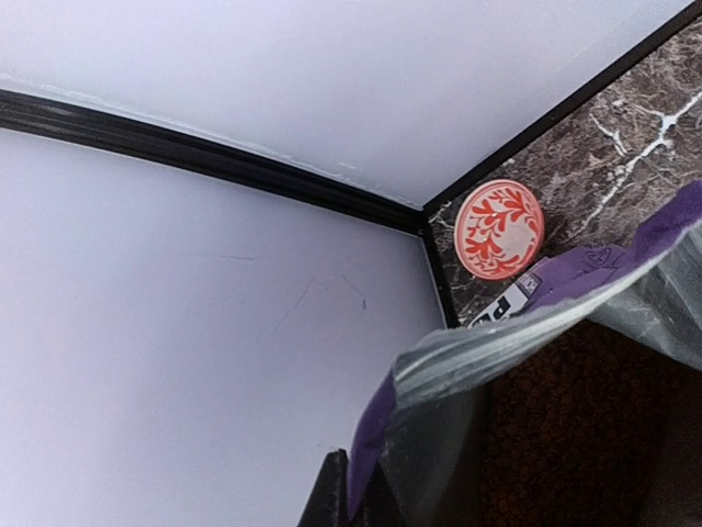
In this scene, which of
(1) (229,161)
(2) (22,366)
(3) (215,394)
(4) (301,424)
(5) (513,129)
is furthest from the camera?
(5) (513,129)

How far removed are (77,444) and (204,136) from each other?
13.48 inches

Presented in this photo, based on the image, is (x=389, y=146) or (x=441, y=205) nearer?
(x=389, y=146)

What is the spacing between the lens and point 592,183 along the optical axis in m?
0.353

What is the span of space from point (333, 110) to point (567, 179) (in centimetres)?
28.3

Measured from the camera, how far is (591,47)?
0.322 meters

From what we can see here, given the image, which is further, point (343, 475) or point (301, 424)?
point (301, 424)

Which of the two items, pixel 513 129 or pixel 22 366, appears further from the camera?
pixel 513 129

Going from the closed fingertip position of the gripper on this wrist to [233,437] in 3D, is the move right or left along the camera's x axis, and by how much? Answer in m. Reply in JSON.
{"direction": "left", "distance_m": 0.098}

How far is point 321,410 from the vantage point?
363 millimetres

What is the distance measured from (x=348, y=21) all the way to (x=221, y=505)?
1.453 feet

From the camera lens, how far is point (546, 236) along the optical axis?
0.396 m

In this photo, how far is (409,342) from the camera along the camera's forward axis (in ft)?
1.579

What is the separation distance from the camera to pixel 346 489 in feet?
0.244

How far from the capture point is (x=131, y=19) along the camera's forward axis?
0.254 metres

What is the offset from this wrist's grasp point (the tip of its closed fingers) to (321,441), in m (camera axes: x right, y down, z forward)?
(-0.023, 0.120, 0.252)

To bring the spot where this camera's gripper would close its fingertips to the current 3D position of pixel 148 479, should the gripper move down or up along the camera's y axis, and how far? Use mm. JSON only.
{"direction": "down", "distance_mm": 114}

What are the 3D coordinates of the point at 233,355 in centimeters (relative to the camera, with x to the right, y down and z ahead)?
(-10.2, 8.4, 33.6)

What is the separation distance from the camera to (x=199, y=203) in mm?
392

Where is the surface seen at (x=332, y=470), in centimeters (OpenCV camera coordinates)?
(-0.2, 4.7, 7.8)

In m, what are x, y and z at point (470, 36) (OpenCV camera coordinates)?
(0.131, -0.233, 0.322)

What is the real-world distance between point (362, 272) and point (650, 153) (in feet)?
1.263

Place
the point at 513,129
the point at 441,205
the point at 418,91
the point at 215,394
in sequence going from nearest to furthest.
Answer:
1. the point at 215,394
2. the point at 418,91
3. the point at 513,129
4. the point at 441,205

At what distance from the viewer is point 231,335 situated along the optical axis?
1.133 ft

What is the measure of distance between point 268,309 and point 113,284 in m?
0.158

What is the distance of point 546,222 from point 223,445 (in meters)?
0.413

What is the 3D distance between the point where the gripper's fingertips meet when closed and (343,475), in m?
0.016
